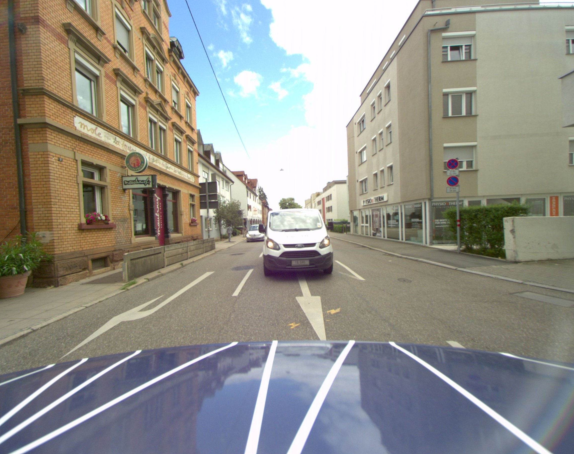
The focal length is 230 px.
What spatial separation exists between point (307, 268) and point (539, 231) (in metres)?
7.36

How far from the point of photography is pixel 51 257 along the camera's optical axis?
573 centimetres

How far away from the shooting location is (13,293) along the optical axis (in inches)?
196

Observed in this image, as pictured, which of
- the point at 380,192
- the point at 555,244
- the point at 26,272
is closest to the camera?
the point at 26,272

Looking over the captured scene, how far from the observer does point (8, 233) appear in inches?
223

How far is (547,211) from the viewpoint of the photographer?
1240 centimetres

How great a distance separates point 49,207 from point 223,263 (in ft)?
19.6

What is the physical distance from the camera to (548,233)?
24.0 feet

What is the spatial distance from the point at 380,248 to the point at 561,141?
10.0 metres

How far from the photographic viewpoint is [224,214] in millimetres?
23869

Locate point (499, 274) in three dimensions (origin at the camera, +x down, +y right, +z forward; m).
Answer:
(1.34, 6.01, 6.81)

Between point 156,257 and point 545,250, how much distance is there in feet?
40.4

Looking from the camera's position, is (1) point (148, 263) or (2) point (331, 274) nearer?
(2) point (331, 274)

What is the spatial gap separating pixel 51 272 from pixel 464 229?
45.7 ft

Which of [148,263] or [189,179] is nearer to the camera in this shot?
[148,263]

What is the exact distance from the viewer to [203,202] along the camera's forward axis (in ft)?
57.4

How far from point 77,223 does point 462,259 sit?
13.0m

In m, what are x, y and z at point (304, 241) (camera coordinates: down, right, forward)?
(0.37, 0.44, 5.96)

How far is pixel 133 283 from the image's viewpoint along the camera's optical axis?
6.54 meters

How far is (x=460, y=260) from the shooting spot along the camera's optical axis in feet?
28.6

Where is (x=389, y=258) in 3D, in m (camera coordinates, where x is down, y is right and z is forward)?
(1.41, 4.59, 10.58)

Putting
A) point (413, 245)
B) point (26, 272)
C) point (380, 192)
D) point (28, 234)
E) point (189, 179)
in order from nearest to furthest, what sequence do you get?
point (26, 272), point (28, 234), point (413, 245), point (189, 179), point (380, 192)

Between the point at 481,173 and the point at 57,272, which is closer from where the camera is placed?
the point at 57,272
